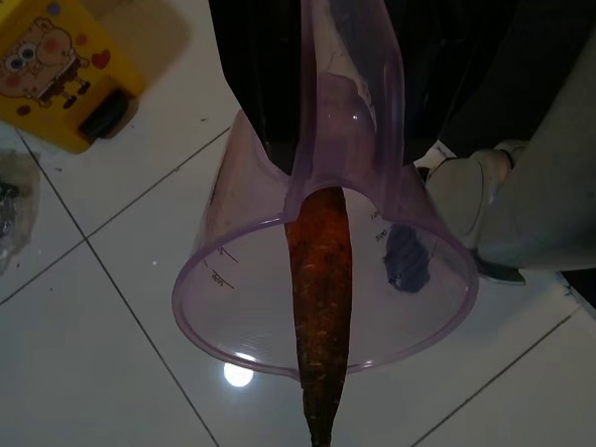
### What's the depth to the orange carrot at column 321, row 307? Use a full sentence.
The estimated depth of the orange carrot at column 321, row 307 from the camera is 0.103 m.

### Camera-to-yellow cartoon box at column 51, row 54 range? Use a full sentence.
The z-distance from the camera to the yellow cartoon box at column 51, row 54 is 0.526 m.

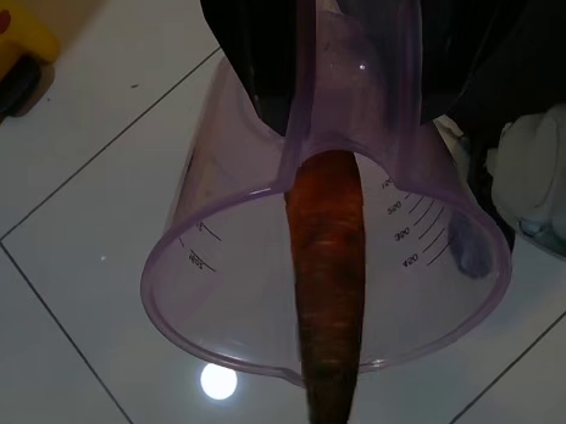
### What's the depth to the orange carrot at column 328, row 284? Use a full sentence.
The estimated depth of the orange carrot at column 328, row 284 from the camera is 0.091 m.

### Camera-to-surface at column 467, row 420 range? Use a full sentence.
The z-distance from the camera to the surface at column 467, row 420 is 0.588 m.

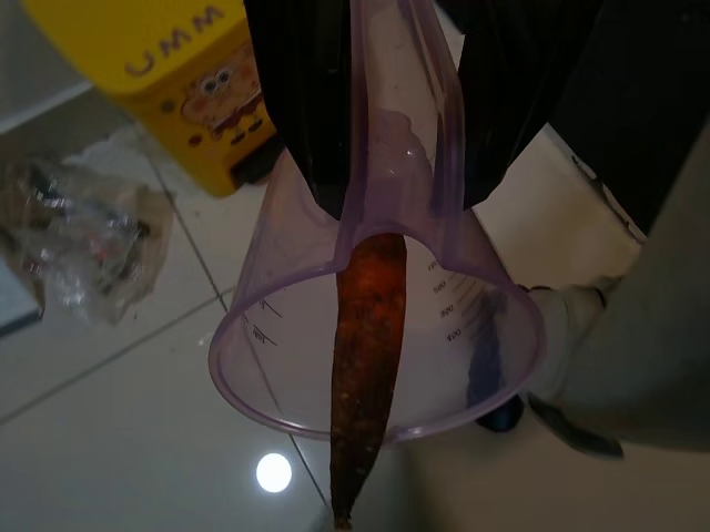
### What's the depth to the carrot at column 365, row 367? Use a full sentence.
The estimated depth of the carrot at column 365, row 367 from the camera is 0.106 m.

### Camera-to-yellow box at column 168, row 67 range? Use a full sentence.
The z-distance from the camera to the yellow box at column 168, row 67 is 0.411 m.

